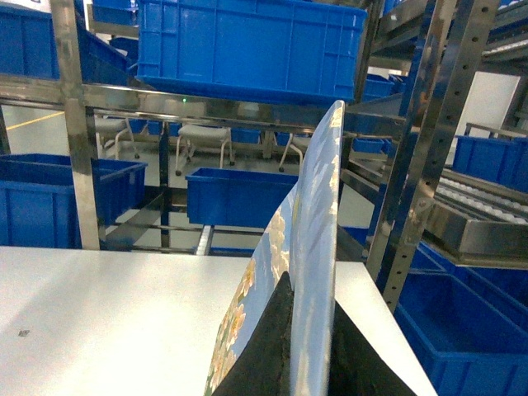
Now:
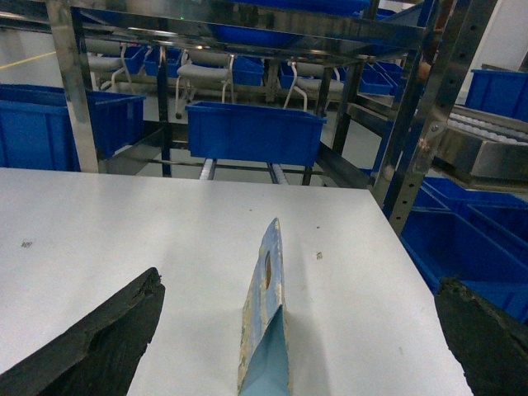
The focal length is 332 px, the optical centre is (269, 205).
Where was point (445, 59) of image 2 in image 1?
[426, 144]
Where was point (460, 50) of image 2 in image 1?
[440, 136]
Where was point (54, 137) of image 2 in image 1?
[59, 214]
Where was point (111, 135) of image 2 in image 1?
[113, 204]
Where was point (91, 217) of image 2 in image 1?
[90, 300]
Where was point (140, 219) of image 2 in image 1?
[138, 301]
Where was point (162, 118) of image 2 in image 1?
[162, 181]
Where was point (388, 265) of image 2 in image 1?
[384, 348]
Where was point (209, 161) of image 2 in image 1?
[208, 228]
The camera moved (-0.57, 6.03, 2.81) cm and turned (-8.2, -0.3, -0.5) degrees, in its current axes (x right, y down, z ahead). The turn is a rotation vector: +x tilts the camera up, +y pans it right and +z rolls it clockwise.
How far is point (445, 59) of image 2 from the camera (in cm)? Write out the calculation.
Same point in image 1: (426, 144)
Lens distortion: small
Corrected for the turn = (426, 144) rotated by (8.2, 0.3, 0.5) degrees = (435, 94)
Parallax in y = 94 - 59 = 35 px
Pixels from centre = 94 - 205 = -111 px
Depth = (focal length × move down - pixels from centre × move ahead) / parallax = (332 × 6.03 - (-111) × 2.81) / 35 = (2001.96 - (-311.91)) / 35 = 2313.87 / 35 = 66.1 cm
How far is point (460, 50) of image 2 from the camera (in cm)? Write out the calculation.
Same point in image 1: (440, 136)
Lens distortion: small
Corrected for the turn = (440, 136) rotated by (8.2, 0.3, 0.5) degrees = (450, 86)
Parallax in y = 86 - 50 = 36 px
Pixels from centre = 86 - 205 = -119 px
Depth = (focal length × move down - pixels from centre × move ahead) / parallax = (332 × 6.03 - (-119) × 2.81) / 36 = (2001.96 - (-334.39)) / 36 = 2336.35 / 36 = 64.9 cm
